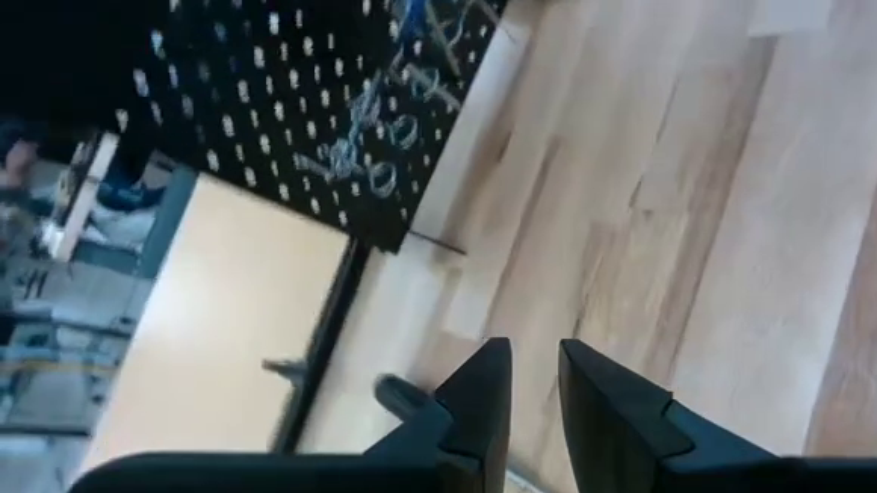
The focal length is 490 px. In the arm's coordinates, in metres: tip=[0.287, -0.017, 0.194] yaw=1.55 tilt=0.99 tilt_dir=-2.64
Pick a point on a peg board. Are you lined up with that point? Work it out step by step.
Peg board: pixel (253, 73)
Going straight down, the gripper lands at: (740, 448)
Error right in the picture ≈ -0.202 m
Error up in the picture ≈ 0.229 m
Picture right, in the arm's axes = (cos(yaw), sin(yaw)) = (cos(1.55), sin(1.55)) = (0.021, 1.000)
Picture up, in the arm's axes = (-sin(yaw), cos(yaw)) = (-1.000, 0.021)
Move = error right × picture right + error up × picture up = -0.202 × (0.021, 1.000) + 0.229 × (-1.000, 0.021) = (-0.233, -0.197) m
New position = tip + move = (0.287, -0.017) + (-0.233, -0.197) = (0.054, -0.214) m
Distance to move = √((-0.233)² + (-0.197)²) = 0.305 m
Lined up (within 0.02 m)? 0.305 ≥ 0.02, so no
